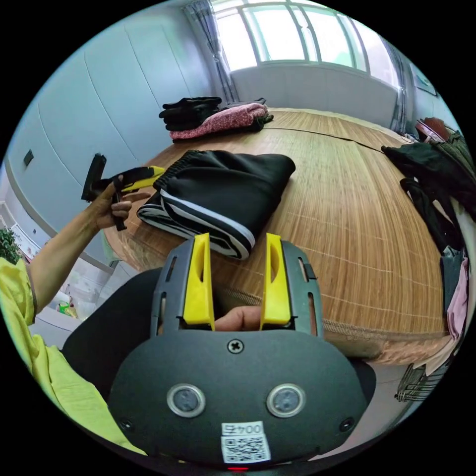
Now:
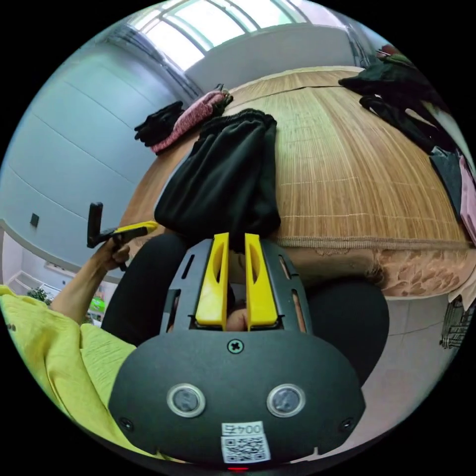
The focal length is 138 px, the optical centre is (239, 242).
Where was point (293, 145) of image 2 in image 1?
[344, 210]
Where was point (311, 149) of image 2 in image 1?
[360, 224]
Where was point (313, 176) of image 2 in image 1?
[360, 258]
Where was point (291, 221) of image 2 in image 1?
[335, 304]
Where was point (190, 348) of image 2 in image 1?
on the gripper
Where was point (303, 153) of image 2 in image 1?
[353, 225]
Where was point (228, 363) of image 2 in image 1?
on the gripper
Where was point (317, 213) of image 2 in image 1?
[358, 301]
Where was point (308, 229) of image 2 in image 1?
[347, 316]
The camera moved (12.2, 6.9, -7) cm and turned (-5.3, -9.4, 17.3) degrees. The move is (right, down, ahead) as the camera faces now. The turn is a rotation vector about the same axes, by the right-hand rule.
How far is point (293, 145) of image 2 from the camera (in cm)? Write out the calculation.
In image 1: (344, 210)
Lens distortion: too large to triangulate
Depth by eye ≈ 29.6 cm
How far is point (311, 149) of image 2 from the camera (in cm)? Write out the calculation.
In image 1: (360, 224)
Lens distortion: too large to triangulate
Depth by eye ≈ 26.5 cm
